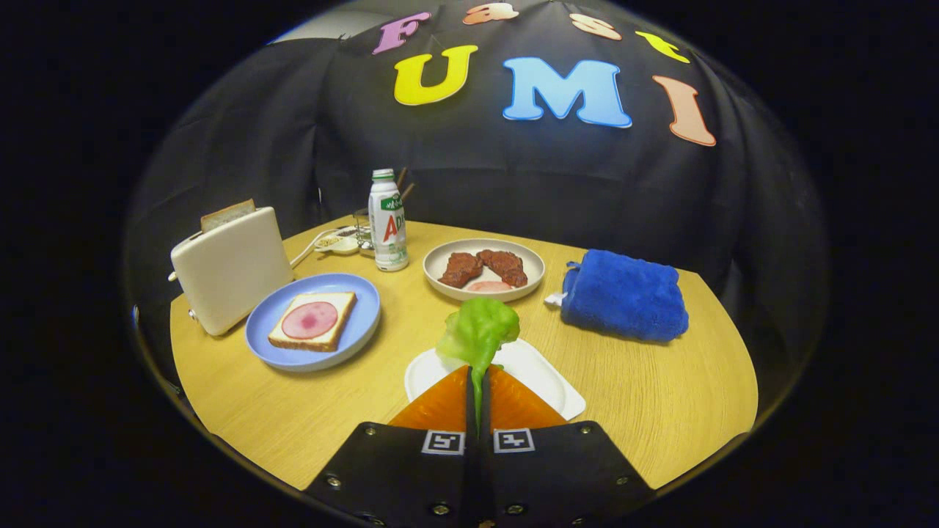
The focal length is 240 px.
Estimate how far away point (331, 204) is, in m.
0.866
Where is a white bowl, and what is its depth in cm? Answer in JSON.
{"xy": [471, 244], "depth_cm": 49.9}
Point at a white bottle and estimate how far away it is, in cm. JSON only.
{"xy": [386, 210], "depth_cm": 36.6}
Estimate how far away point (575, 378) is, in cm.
21.6
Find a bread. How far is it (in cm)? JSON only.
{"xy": [308, 331], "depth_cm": 22.9}
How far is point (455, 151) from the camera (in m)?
0.596
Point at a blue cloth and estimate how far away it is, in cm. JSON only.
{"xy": [624, 301], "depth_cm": 25.4}
